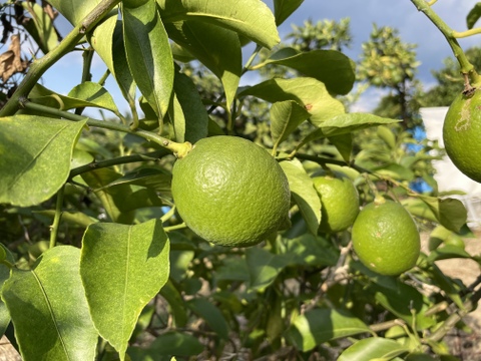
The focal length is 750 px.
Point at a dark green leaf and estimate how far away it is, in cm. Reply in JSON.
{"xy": [320, 67], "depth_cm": 53.0}
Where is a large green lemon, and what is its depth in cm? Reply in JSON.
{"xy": [230, 192], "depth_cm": 41.9}
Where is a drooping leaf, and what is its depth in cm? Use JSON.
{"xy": [300, 95], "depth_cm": 52.1}
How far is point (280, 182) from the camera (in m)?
0.428
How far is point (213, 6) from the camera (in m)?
0.436
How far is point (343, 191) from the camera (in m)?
0.569
